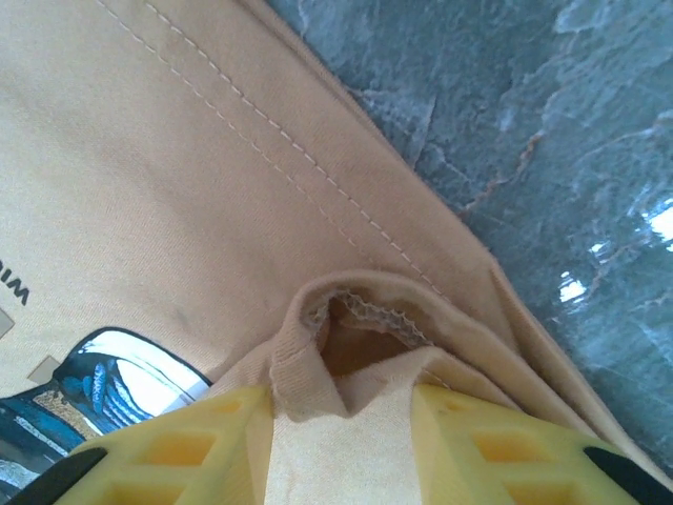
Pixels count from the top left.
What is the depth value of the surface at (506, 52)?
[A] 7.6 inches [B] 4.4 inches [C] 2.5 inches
C
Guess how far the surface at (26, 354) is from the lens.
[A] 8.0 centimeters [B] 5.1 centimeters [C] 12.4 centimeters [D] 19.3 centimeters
C
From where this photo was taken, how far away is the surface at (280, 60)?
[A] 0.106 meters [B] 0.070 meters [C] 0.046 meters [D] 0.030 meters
B
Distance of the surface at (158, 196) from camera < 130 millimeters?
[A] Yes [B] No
A
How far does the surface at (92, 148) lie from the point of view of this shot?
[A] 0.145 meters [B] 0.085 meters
B
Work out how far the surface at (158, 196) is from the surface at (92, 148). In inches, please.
0.6 inches
